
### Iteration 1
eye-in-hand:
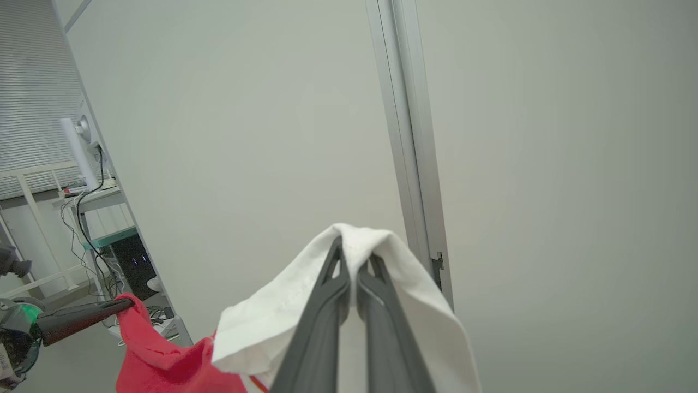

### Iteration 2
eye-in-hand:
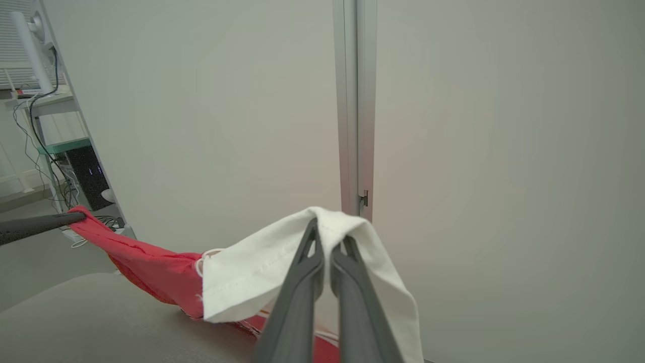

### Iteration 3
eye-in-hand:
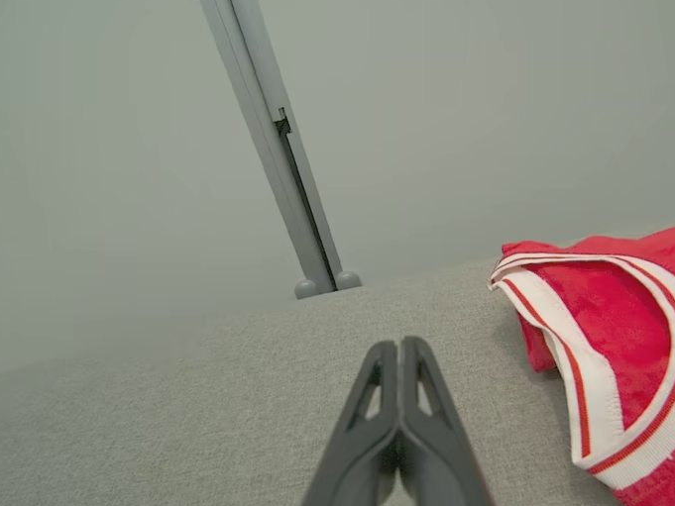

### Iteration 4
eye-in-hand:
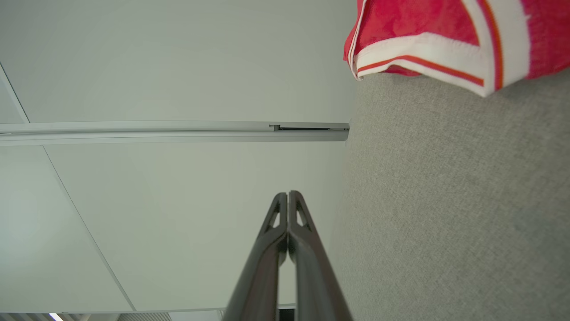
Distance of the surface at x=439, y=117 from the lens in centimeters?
16 cm
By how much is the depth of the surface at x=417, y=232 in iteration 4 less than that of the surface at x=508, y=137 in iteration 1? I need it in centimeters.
17 cm
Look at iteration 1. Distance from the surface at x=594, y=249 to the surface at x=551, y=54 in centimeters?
25 cm
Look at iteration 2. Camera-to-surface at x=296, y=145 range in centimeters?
49 cm
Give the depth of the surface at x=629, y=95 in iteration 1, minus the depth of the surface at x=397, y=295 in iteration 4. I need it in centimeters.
7 cm
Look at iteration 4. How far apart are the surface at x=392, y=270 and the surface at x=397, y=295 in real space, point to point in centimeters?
2 cm
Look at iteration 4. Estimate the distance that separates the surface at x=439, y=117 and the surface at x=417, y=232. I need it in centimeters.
9 cm
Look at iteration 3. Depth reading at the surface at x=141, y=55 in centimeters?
70 cm
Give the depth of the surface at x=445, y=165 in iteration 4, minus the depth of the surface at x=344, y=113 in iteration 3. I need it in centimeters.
-54 cm
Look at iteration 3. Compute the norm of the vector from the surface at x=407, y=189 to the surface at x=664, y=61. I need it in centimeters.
38 cm
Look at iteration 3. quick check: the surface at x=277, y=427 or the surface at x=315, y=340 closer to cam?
the surface at x=277, y=427
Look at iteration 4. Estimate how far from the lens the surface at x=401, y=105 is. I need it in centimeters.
21 cm
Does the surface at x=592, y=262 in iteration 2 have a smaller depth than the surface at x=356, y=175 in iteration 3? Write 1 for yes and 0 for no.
1
